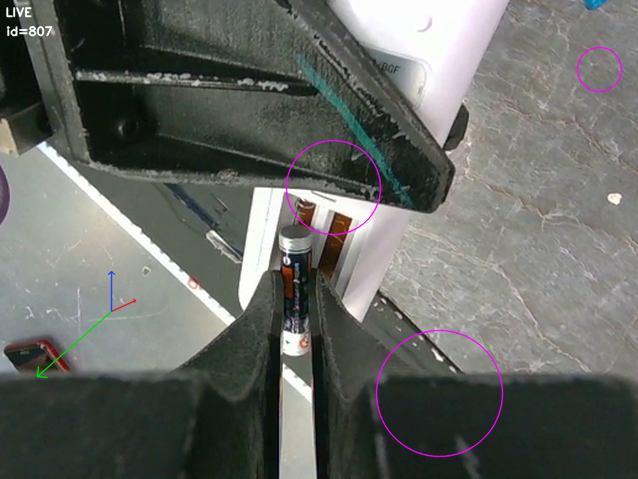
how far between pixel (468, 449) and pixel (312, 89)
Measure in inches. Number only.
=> 3.1
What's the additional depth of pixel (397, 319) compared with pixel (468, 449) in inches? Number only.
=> 12.6
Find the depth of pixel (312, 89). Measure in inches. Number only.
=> 3.8
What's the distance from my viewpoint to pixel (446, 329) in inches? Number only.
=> 13.5
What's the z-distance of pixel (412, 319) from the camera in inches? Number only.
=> 13.7
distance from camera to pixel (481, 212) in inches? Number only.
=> 11.5
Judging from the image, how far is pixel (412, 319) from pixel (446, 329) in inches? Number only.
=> 0.9
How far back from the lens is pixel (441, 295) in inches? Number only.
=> 13.0
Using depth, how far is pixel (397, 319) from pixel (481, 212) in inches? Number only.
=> 4.0
